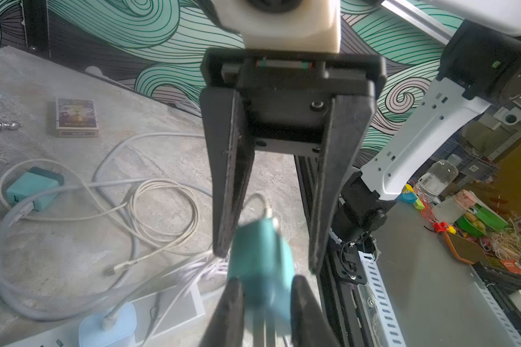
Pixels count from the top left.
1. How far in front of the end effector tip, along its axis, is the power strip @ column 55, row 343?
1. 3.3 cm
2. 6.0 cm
2. 6.0 cm
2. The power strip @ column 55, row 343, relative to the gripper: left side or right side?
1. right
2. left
2. left
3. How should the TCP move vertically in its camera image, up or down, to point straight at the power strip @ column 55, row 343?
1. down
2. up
1. down
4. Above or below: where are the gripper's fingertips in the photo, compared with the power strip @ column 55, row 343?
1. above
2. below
1. above
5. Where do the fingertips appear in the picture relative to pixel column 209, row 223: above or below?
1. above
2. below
2. below
